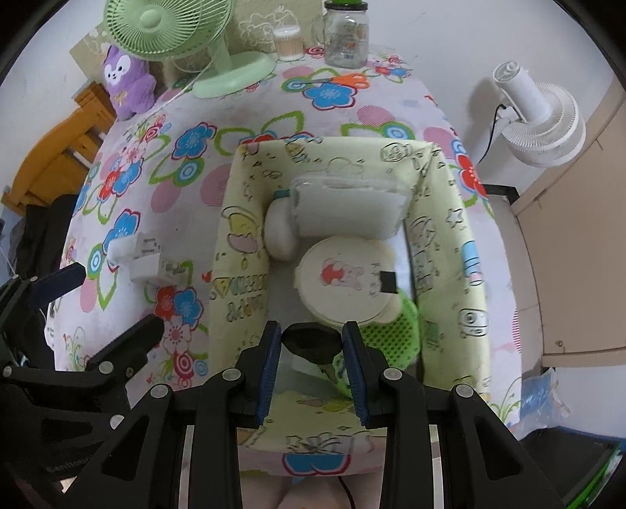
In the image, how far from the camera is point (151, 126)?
33.8 centimetres

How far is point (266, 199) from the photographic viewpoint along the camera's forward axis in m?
0.20

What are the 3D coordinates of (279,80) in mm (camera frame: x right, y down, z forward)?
(-57, -335, 330)

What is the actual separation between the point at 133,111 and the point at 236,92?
0.28 meters

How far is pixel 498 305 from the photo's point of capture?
20.0 cm

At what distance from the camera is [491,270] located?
0.21 metres

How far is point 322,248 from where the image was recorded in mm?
186

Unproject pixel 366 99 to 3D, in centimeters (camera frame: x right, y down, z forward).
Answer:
(8.5, -25.7, 29.6)

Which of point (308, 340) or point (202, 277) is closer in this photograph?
point (308, 340)

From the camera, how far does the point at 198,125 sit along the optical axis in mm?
313

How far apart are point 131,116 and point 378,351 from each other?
67.0 centimetres

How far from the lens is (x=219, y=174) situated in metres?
0.27

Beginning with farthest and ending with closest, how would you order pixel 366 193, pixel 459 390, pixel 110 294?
pixel 110 294 > pixel 366 193 > pixel 459 390

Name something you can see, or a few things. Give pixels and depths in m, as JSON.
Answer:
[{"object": "round cream tin", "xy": [344, 286], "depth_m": 0.171}, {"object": "white packet", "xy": [348, 213], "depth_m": 0.173}, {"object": "pale green fabric storage box", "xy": [239, 243], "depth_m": 0.150}, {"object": "black-headed key", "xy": [312, 343], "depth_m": 0.118}]

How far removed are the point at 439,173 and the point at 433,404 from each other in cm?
14.7

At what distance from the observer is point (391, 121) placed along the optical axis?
10.97 inches

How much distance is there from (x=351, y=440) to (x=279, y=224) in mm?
158

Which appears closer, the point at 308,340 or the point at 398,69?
the point at 308,340
